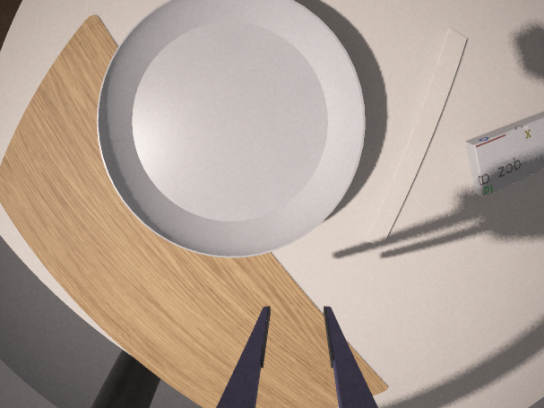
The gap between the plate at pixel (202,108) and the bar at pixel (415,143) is 3.0 cm.
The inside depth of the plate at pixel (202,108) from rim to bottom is 1.4 cm.
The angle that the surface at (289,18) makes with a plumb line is 50°.
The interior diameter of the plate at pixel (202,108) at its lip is 14.4 cm.
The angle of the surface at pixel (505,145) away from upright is 90°.
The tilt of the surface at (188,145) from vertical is 90°.
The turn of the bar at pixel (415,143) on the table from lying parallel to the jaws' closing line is 73°.
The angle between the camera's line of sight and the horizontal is 67°.
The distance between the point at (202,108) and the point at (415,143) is 11.7 cm.
